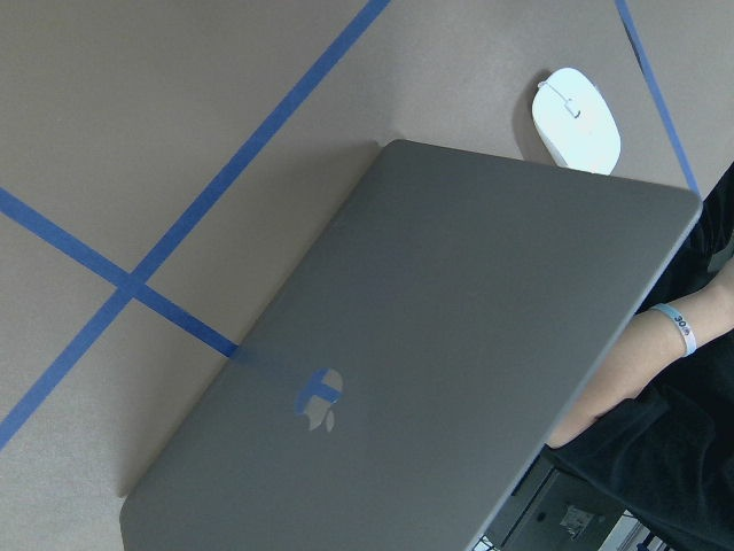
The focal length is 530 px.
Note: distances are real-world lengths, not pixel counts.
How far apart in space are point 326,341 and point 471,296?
91 millimetres

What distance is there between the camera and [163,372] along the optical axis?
0.333 m

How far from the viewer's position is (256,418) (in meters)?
0.296

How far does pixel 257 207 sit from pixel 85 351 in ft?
0.427

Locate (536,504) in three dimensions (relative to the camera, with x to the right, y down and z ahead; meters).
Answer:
(0.465, 0.623, 1.462)

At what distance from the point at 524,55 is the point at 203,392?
332 mm

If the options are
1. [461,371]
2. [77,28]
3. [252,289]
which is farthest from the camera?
[252,289]

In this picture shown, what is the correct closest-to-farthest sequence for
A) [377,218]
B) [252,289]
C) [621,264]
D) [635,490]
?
[621,264] → [377,218] → [252,289] → [635,490]

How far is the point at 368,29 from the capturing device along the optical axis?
1.088ft

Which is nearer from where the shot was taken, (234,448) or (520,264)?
(520,264)

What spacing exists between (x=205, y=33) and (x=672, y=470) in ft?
2.032

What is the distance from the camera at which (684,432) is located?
60.0 centimetres

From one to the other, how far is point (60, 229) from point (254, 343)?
0.127m

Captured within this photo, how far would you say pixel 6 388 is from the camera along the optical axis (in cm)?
29.1

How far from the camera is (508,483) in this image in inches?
7.18

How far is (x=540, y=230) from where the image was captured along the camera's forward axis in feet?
0.759

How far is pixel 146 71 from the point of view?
0.279 m

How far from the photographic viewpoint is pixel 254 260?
34.0 cm

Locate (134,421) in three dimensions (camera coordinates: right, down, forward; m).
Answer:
(-0.145, 0.090, 0.333)

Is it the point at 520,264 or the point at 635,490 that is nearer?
the point at 520,264

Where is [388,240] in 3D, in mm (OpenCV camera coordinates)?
(12, -21, 301)

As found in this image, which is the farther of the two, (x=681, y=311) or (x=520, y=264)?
(x=681, y=311)

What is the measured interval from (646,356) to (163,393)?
503mm
